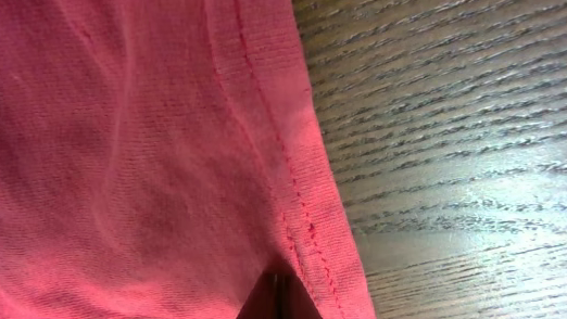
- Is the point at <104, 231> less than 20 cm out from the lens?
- yes
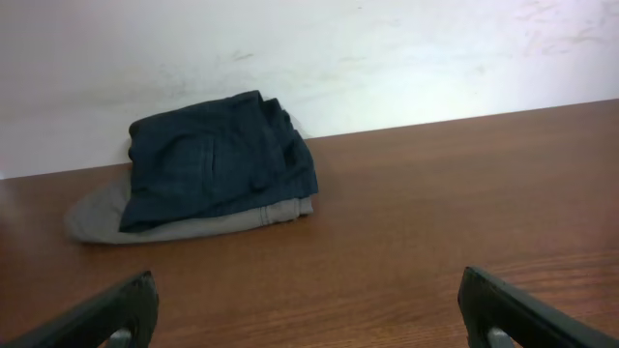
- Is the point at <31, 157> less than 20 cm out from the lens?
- no
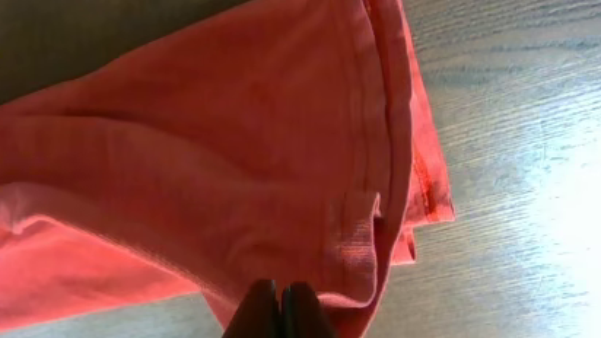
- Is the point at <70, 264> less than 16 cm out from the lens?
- no
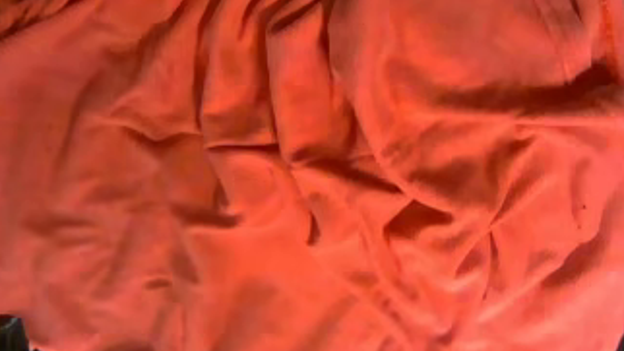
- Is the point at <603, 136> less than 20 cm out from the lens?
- no
